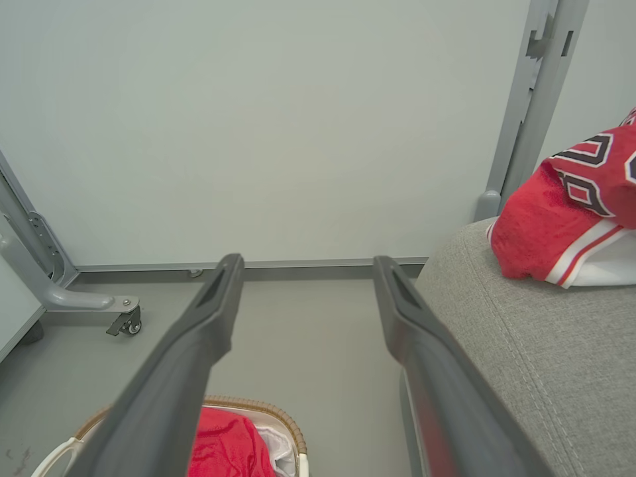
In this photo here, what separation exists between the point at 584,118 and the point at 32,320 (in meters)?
1.12

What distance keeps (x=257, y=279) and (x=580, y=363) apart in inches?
26.67

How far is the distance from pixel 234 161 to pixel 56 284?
54.7 centimetres

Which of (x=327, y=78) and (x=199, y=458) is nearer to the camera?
(x=199, y=458)

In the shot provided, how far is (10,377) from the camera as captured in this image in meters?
0.61

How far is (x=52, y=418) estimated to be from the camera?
1.778 feet

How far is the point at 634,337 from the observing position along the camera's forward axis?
225 millimetres

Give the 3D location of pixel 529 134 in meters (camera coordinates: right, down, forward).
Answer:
(0.368, -0.182, 0.579)

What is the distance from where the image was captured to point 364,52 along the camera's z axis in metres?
0.51

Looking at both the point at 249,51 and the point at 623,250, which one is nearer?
the point at 623,250

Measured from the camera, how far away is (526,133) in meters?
0.58

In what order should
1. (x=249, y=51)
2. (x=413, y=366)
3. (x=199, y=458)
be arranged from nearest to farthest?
(x=413, y=366)
(x=199, y=458)
(x=249, y=51)

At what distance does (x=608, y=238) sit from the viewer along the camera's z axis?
249 millimetres

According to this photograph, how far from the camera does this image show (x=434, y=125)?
0.57 meters

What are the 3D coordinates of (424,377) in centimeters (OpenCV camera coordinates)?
(2.3, 3.0, 7.2)

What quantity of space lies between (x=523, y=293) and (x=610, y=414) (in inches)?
4.15

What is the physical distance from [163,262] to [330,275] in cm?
41.0

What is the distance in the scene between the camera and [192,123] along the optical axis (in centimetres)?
57.0

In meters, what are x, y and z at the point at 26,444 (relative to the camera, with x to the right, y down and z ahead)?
(-0.505, 0.359, 0.506)

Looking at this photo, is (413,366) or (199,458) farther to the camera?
(199,458)

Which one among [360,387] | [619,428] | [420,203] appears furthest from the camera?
[420,203]

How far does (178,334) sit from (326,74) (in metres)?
0.54

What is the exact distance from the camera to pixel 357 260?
0.74 metres
